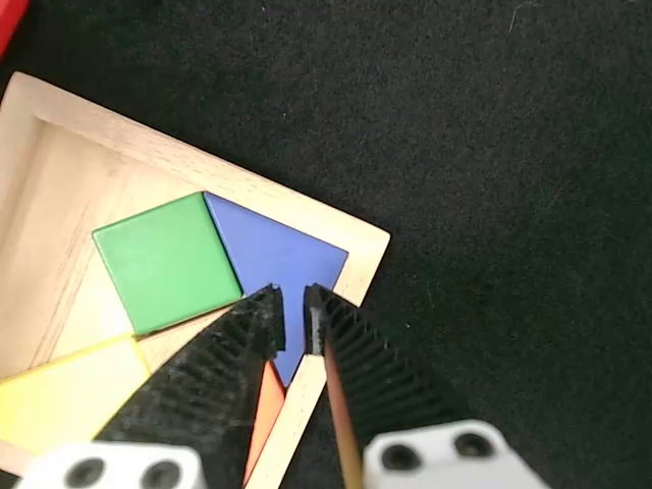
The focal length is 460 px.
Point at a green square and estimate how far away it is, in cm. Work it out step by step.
Pixel: (164, 255)
Opposite edges: (145, 211), (189, 317)
Span in the image = sqrt((189 - 145)^2 + (317 - 211)^2) = 115 px
Physical span: about 3.6 cm
Distance = focal length * physical span / span in the image = 460 * 3.6 / 115 = 14.4 cm
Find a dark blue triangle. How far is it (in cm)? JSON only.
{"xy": [268, 252], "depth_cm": 14.7}
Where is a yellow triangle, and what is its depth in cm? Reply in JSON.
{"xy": [62, 401], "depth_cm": 15.0}
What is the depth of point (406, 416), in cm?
8.5
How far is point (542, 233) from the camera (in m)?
0.15
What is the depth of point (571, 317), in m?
0.16
